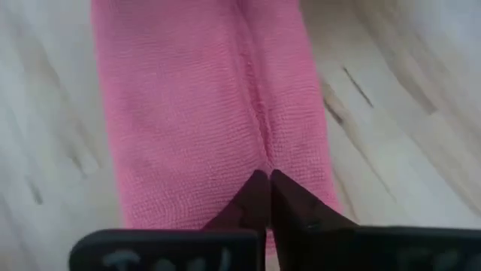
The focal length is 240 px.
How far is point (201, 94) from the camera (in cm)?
12.7
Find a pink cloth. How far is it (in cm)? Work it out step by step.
Location: (213, 100)
Edges: (106, 119), (318, 89)
Span in pixels = √((318 - 106)² + (119 - 89)²) = 214 px
Actual span ≈ 11.2 cm
Distance = focal length × actual span / span in pixels = 240 × 11.2 / 214 = 12.6 cm
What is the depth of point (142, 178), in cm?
11.8
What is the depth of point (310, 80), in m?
0.128
